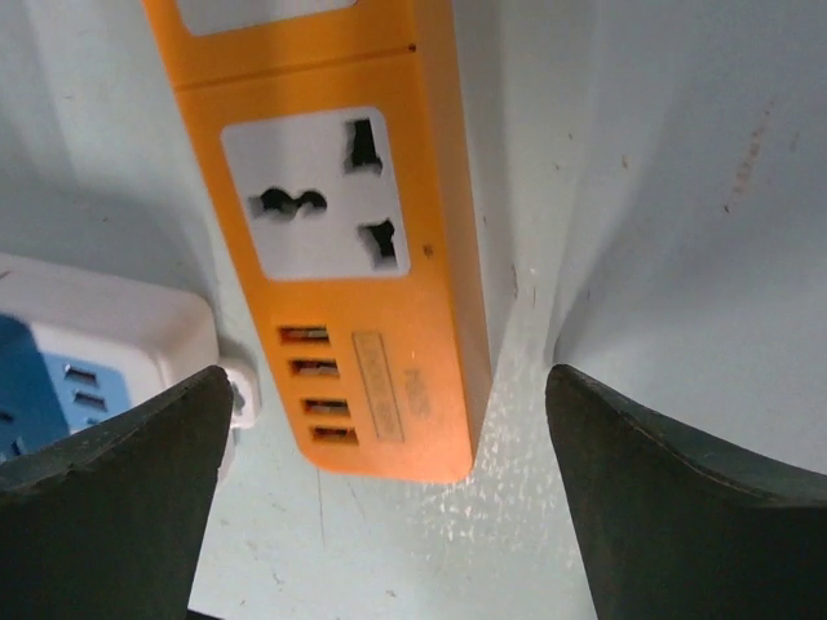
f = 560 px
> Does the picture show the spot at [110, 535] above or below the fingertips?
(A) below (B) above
(A) below
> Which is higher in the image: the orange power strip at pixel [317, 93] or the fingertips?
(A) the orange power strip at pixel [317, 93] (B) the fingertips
(A) the orange power strip at pixel [317, 93]
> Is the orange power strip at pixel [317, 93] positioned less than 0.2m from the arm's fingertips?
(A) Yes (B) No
(A) Yes
